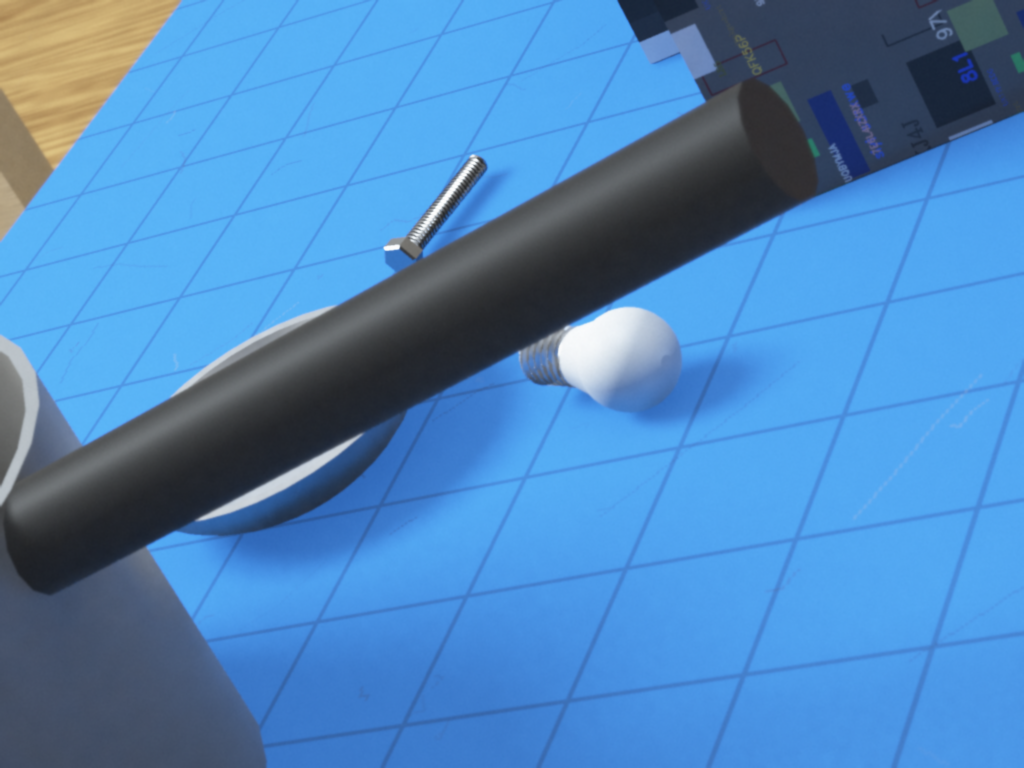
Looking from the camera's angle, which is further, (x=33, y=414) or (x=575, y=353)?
(x=575, y=353)

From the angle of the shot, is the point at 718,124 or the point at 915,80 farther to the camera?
the point at 915,80

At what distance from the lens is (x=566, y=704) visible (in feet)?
1.979

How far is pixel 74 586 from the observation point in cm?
58.0

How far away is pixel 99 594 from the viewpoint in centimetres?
58.8

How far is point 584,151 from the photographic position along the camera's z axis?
0.802 metres

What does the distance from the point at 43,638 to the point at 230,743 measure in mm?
65

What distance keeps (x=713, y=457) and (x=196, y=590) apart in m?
0.133

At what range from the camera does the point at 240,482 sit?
1.782ft

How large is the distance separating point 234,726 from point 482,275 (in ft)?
0.512

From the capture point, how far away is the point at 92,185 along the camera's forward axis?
94.8 cm

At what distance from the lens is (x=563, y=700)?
0.605 meters

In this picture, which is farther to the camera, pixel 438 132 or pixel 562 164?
pixel 438 132

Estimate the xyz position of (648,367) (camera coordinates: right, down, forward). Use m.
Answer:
(0.029, -0.004, 0.666)

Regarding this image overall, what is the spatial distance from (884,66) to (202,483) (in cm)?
23.0

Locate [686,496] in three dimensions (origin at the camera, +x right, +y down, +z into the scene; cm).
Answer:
(3.6, 2.3, 64.4)

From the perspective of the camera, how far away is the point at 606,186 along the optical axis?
49.6cm

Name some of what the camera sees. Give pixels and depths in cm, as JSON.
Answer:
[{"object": "bolt", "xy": [434, 216], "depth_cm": 79.8}]
